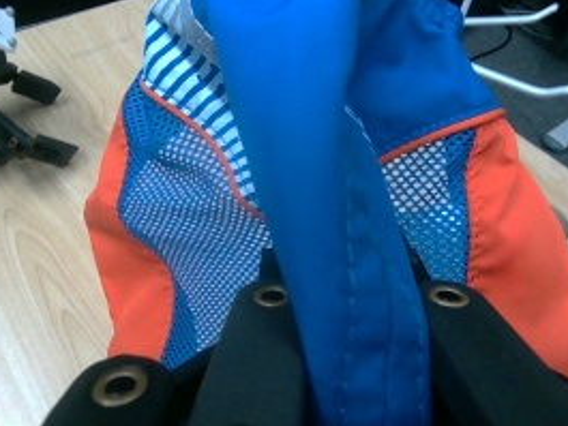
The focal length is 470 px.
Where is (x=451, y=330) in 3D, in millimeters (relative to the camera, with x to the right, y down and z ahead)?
(24, 17, 68)

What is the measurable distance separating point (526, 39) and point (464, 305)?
1997mm

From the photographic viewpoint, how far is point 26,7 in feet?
4.754

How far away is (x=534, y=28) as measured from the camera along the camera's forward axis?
1771 millimetres

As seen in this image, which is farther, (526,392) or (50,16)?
(50,16)

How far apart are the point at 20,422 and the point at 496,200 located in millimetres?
329

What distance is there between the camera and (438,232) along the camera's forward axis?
114mm

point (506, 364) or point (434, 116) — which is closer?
point (506, 364)

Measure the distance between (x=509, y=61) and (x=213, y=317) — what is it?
6.004ft

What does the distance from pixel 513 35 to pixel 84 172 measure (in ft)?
5.925

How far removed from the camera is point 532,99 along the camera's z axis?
1531 mm

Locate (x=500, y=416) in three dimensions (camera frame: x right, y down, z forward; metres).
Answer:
(0.024, 0.023, 0.052)

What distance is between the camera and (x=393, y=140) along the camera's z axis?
115 mm

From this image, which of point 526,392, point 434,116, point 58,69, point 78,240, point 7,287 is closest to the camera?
point 526,392

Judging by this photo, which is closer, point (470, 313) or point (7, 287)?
point (470, 313)

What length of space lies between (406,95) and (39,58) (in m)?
0.534

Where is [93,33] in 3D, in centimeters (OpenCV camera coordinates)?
(-23.2, -22.0, 56.3)

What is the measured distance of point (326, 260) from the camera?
0.069 m

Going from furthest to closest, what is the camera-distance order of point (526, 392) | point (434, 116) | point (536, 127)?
point (536, 127) > point (434, 116) > point (526, 392)

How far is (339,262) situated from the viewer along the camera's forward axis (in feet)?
0.226

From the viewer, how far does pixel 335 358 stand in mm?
66

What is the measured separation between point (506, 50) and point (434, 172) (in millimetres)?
1852

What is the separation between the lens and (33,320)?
349mm
